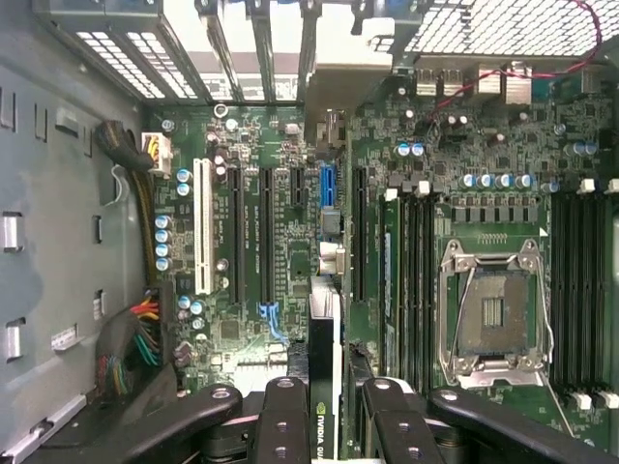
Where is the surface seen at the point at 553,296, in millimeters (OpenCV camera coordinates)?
(174, 43, 268)

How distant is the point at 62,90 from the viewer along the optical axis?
0.163 meters

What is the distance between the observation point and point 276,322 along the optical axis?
0.238 metres

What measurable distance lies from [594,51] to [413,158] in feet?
0.384

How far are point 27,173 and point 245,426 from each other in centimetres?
12.4

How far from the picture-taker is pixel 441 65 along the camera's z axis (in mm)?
234

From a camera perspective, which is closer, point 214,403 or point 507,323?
point 214,403

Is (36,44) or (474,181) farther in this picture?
(474,181)

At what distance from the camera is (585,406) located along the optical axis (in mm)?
254

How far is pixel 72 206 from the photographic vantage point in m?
0.170

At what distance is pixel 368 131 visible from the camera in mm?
258

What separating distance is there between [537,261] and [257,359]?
205mm

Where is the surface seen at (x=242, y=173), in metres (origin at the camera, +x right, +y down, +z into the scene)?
(-0.043, -0.041, 0.249)

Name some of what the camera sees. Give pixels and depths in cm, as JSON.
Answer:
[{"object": "green motherboard", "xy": [289, 260], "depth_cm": 25.7}, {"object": "square silver CPU socket", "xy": [493, 314], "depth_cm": 26.5}, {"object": "short blue connector", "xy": [327, 188], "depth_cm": 24.9}, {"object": "gpu", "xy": [324, 386], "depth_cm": 12.8}]

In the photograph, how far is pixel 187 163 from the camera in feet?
0.820

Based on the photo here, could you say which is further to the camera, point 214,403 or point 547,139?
point 547,139

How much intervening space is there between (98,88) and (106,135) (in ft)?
0.092

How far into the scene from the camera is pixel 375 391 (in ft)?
0.339
